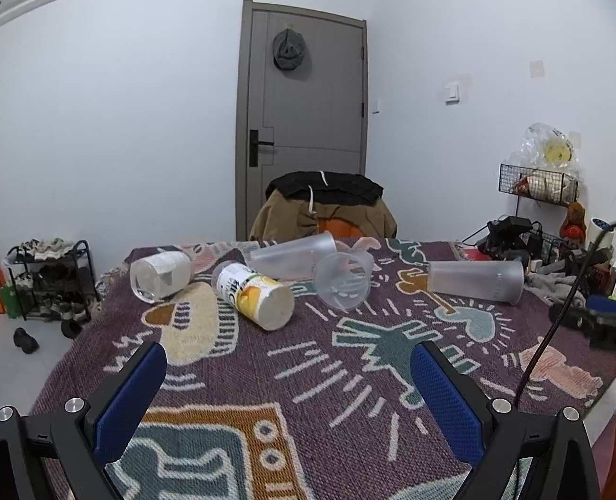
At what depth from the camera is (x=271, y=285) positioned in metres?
0.362

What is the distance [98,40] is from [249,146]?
4.323 ft

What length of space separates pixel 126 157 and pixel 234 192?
73.3 cm

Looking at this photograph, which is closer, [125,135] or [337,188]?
[337,188]

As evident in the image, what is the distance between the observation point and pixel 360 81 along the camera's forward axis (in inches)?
70.31

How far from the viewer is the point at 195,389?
0.251 meters

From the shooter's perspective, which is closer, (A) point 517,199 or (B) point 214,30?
(A) point 517,199

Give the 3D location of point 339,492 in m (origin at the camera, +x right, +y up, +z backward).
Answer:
(0.027, -0.178, -0.159)

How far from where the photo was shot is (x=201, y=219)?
1.741 m

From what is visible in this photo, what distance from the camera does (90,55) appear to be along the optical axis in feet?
3.736

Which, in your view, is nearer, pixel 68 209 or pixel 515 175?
pixel 515 175

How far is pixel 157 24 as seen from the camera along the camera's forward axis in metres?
1.236

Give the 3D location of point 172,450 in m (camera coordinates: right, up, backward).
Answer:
(-0.107, -0.164, -0.176)

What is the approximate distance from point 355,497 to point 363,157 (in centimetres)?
202.8

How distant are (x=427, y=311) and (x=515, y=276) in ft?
0.615

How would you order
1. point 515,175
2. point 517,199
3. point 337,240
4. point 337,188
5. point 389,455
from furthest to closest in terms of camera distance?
point 337,188 → point 517,199 → point 515,175 → point 337,240 → point 389,455

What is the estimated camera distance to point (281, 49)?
1.487m

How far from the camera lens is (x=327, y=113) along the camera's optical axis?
1.792 metres

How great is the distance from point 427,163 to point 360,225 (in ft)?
1.771

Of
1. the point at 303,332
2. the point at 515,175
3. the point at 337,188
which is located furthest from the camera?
the point at 337,188

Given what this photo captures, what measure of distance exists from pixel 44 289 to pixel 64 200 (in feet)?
1.937

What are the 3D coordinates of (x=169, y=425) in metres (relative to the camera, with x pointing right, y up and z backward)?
(-0.120, -0.155, -0.202)

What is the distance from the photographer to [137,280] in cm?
39.9
